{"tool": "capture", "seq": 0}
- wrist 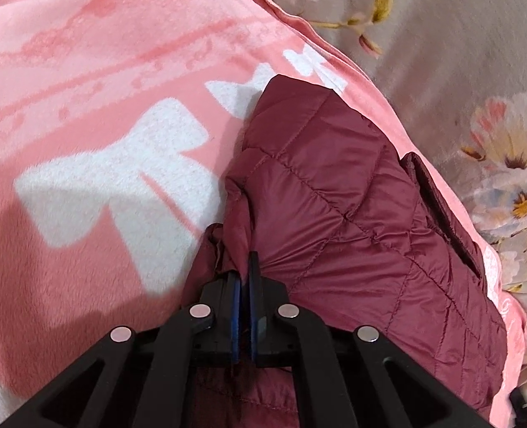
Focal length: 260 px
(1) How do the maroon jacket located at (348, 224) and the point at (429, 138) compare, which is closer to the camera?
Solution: The maroon jacket located at (348, 224)
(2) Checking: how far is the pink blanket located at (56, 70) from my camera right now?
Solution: 4 in
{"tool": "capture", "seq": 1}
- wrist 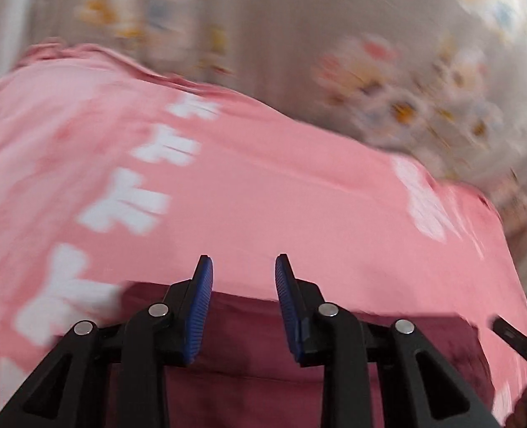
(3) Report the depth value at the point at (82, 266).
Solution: 8 in
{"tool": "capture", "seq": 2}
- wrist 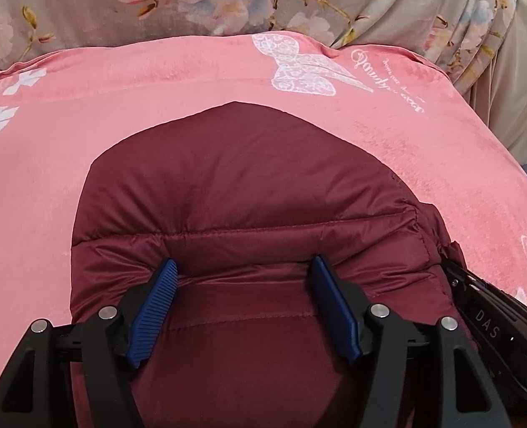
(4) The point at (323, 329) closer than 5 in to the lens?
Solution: Yes
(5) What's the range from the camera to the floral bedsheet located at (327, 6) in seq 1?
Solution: 14 in
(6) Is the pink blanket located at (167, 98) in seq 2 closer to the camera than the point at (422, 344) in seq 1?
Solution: No
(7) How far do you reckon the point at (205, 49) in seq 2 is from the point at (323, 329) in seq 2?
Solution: 20 in
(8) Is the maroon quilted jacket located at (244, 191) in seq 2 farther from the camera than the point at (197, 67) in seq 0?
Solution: No
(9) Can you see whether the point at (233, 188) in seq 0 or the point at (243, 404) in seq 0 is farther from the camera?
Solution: The point at (233, 188) in seq 0
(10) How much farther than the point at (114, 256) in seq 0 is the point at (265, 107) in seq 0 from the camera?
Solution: 3 in
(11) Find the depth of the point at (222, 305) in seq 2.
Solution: 4 in
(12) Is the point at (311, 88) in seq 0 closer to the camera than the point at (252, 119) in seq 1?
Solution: Yes
